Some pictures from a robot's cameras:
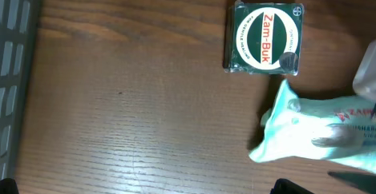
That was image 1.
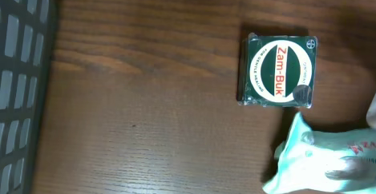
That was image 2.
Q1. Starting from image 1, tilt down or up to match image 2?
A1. up

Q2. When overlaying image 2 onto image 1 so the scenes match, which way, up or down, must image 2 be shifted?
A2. up

